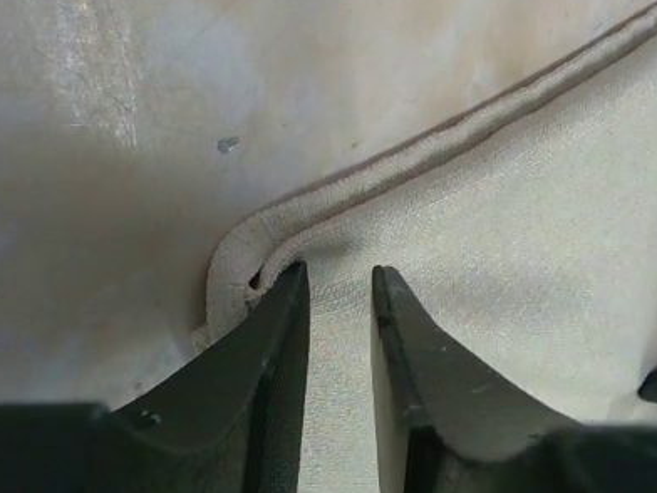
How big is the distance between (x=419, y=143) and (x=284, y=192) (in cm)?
4.0

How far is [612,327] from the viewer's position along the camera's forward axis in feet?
0.909

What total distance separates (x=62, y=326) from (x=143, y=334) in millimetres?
16

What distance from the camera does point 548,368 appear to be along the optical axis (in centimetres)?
25.5

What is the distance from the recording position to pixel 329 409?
0.179 metres

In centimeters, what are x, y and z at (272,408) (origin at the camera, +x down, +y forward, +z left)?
(1.7, 8.0, 0.6)

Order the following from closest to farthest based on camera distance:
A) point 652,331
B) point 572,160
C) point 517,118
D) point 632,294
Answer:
point 517,118 → point 572,160 → point 632,294 → point 652,331

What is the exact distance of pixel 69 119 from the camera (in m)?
0.109

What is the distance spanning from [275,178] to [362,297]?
0.042 metres

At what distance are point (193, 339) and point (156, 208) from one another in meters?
0.030

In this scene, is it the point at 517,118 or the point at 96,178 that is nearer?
the point at 96,178

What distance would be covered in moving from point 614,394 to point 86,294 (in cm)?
25.2

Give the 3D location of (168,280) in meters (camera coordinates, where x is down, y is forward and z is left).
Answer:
(0.006, 0.134, 0.029)

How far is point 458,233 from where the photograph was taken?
18.6 centimetres

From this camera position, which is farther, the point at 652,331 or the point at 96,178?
the point at 652,331

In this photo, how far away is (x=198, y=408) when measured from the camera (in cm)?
8.0

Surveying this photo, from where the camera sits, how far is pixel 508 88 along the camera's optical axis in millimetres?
184

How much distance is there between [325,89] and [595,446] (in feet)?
0.382

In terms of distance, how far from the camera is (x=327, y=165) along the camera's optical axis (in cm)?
15.0

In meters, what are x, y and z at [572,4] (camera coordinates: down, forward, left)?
(-0.065, 0.190, -0.066)

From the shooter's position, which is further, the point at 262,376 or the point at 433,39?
the point at 433,39

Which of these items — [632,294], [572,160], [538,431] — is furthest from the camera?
[632,294]

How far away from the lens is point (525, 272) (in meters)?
0.218
